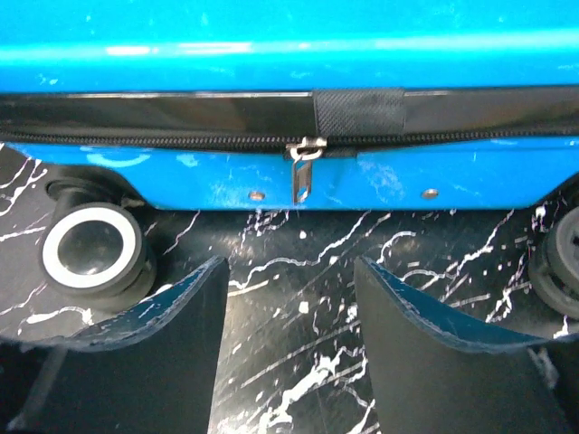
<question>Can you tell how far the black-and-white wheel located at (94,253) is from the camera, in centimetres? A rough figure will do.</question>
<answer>19 centimetres</answer>
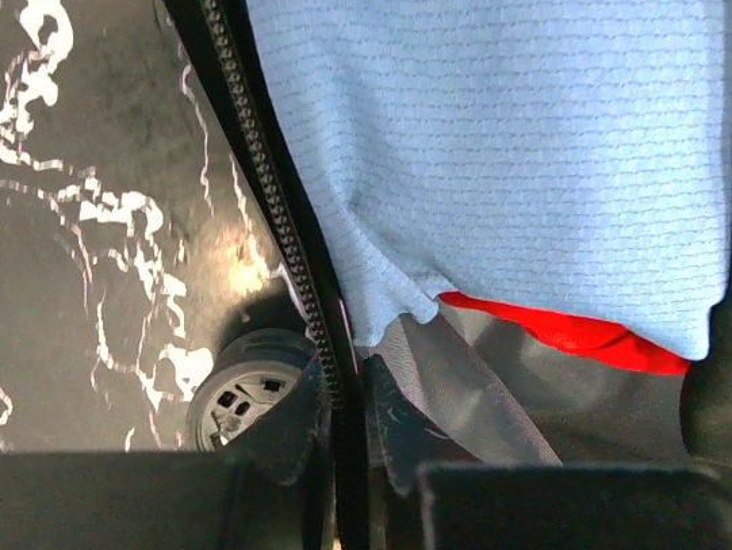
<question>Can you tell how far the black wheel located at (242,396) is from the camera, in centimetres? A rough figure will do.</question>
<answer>20 centimetres</answer>
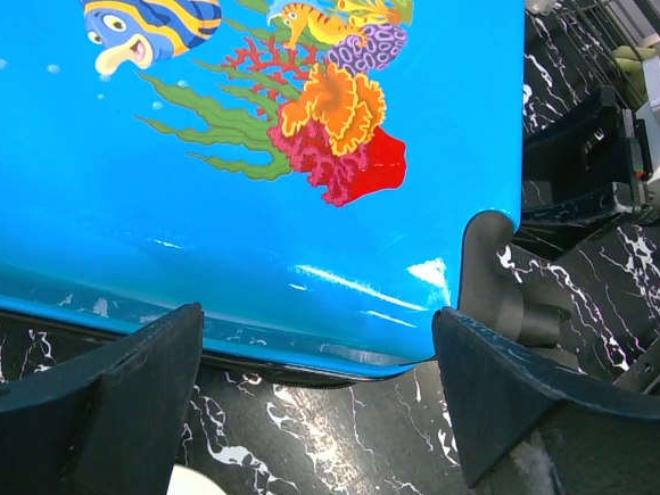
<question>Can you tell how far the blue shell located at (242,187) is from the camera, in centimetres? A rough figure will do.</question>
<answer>18 centimetres</answer>
